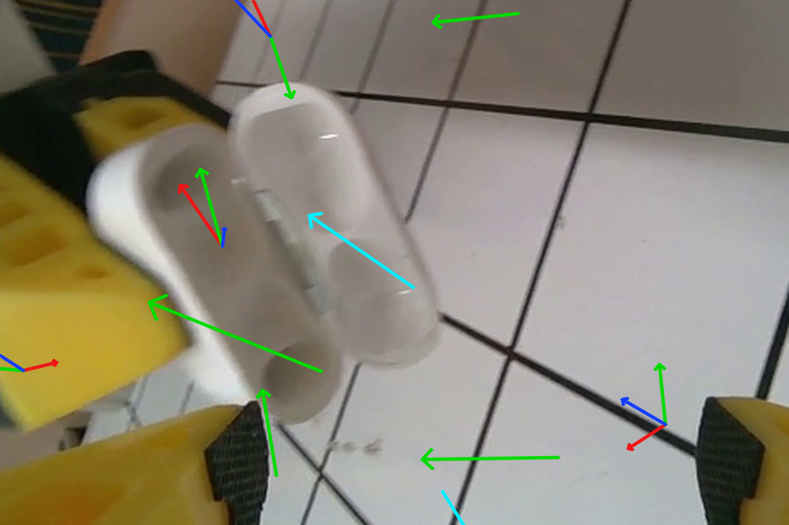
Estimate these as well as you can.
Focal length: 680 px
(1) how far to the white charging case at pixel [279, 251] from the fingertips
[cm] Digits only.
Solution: 5.4
